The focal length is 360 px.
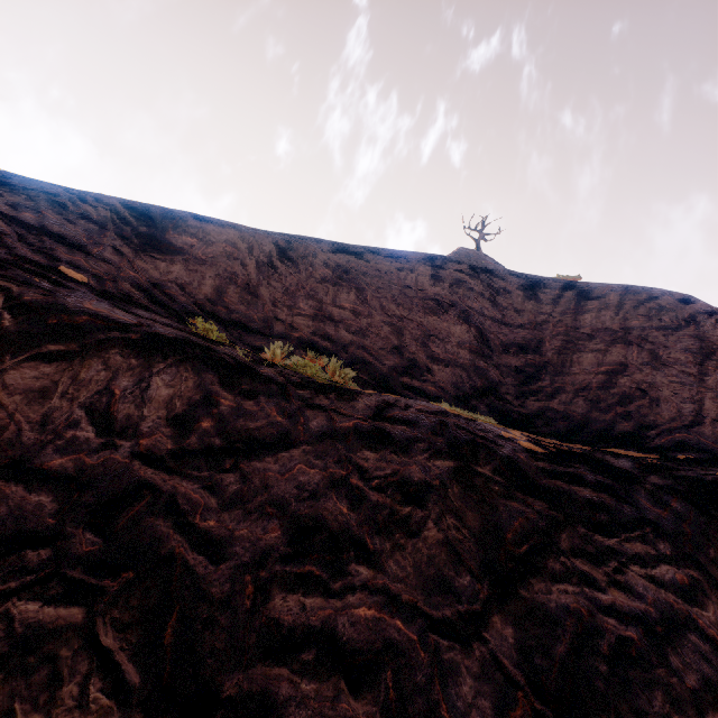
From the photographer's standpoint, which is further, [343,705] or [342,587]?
[342,587]

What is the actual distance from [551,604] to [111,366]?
440 cm

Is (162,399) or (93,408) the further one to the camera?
(162,399)

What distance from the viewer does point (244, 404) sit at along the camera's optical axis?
3928 mm

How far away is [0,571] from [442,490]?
3.36 metres

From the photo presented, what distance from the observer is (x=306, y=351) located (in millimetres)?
7164

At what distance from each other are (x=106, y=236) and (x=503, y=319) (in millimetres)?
9576

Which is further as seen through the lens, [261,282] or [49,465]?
[261,282]

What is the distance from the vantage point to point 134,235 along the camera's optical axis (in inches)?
266

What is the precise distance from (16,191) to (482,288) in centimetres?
1067

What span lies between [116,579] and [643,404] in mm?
9022

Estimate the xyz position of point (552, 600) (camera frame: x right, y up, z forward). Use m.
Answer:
(1.57, -1.96, 2.91)

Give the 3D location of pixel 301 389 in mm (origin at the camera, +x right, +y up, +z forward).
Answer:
(-742, -396, 4609)

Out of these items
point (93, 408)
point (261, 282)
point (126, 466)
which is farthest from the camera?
point (261, 282)

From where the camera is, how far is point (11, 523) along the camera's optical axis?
91.5 inches

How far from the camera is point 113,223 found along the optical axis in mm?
6625

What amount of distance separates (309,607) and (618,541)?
316cm

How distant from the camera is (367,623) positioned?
2471 millimetres

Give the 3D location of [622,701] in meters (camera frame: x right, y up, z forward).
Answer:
(1.75, -2.28, 2.39)

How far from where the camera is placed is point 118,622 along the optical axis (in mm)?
2115

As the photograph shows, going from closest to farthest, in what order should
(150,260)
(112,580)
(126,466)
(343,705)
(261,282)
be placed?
(343,705) < (112,580) < (126,466) < (150,260) < (261,282)

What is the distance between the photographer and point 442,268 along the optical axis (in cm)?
1103

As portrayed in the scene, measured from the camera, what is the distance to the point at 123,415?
10.7 ft
